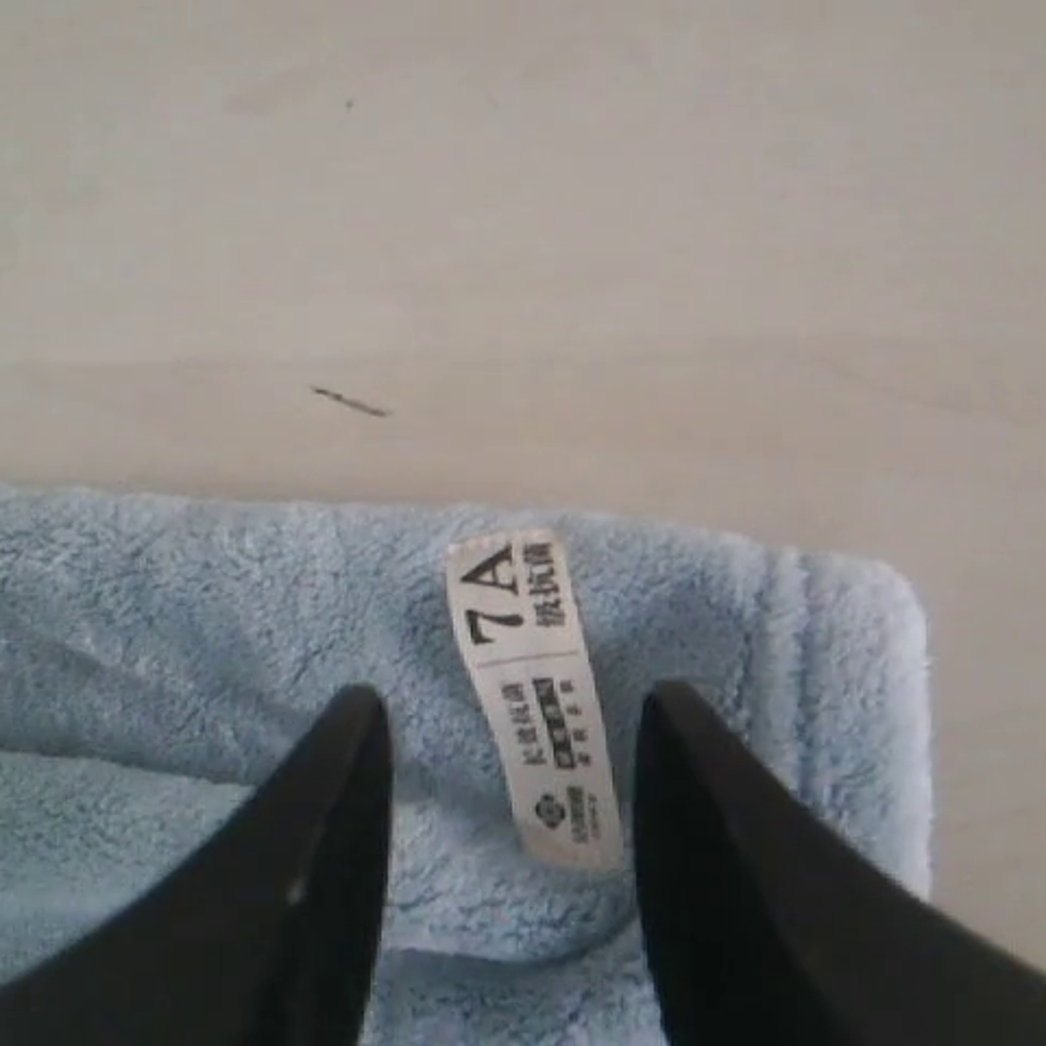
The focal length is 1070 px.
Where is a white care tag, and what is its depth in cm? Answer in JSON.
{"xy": [515, 622], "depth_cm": 17.4}
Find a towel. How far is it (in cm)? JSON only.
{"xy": [66, 674], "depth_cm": 21.8}
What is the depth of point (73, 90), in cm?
24.4
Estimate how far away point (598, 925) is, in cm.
17.7
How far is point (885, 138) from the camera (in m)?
0.187
